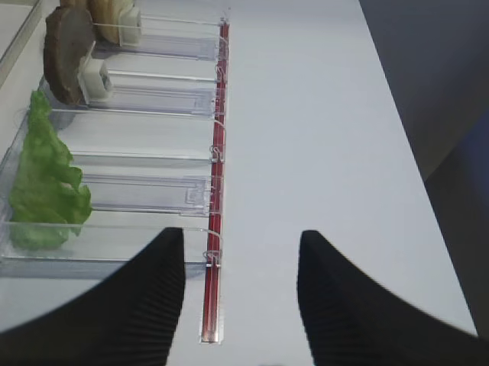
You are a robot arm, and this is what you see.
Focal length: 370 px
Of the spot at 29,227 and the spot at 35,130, the spot at 29,227 is lower.
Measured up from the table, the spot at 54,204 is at 4.7 cm.
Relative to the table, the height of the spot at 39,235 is 2.1 cm.
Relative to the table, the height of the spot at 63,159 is 8.6 cm.
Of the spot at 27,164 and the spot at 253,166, the spot at 253,166 is lower.
